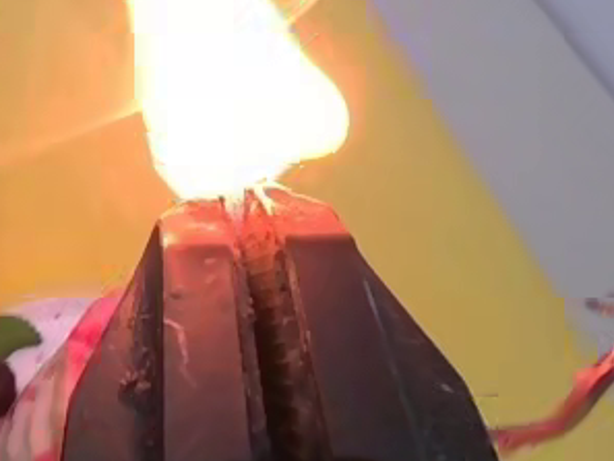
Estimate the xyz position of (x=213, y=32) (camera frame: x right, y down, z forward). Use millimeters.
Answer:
(-12, -26, 105)

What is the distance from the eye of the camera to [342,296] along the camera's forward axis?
0.07 m

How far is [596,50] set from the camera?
2.446 feet

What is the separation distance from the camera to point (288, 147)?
100 millimetres

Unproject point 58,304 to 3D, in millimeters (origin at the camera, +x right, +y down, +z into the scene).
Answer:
(-78, 24, 250)

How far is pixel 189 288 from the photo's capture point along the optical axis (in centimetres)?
7.4

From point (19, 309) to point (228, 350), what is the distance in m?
0.19

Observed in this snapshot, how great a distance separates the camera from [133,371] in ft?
0.23

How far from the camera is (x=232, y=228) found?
0.09 m

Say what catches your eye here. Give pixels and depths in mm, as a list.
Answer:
- match [271, 321]: 77 mm

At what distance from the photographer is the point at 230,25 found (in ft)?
0.35

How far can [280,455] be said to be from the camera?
0.07 m

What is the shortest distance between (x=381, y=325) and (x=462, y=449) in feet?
0.04
